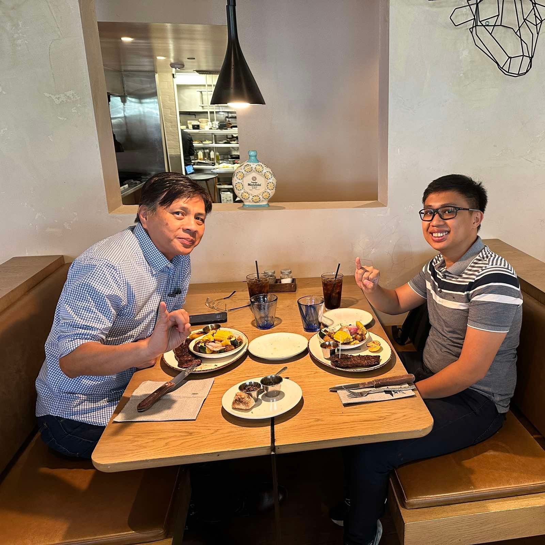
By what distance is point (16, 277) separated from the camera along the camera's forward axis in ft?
5.48

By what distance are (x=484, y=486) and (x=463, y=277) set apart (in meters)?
0.61

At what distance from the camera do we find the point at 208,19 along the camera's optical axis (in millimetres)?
3088

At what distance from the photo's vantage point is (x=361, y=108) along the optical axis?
3703mm

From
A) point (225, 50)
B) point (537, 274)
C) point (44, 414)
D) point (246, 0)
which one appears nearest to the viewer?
point (44, 414)

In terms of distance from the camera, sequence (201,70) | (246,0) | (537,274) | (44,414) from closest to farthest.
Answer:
1. (44,414)
2. (537,274)
3. (246,0)
4. (201,70)

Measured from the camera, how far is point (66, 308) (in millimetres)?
1106

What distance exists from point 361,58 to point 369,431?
135 inches

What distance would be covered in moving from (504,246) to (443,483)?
1.32 metres

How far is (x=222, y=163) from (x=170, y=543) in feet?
21.1

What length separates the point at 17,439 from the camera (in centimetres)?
134

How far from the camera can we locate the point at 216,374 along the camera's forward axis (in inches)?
49.3

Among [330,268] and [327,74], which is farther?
[327,74]

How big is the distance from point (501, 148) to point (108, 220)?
1958 mm

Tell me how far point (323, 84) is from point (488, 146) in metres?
2.00

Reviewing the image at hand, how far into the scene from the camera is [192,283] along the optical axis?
2119 mm

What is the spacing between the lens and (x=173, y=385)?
1157 millimetres

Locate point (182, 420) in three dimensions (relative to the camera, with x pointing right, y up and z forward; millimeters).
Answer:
(-228, -376, 1046)

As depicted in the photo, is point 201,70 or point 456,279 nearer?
point 456,279

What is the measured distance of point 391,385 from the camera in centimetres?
114

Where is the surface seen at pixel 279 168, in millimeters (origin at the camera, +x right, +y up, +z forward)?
(64, 951, 3748)

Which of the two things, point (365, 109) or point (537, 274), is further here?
point (365, 109)

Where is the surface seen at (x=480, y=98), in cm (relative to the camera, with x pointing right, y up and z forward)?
(99, 83, 196)
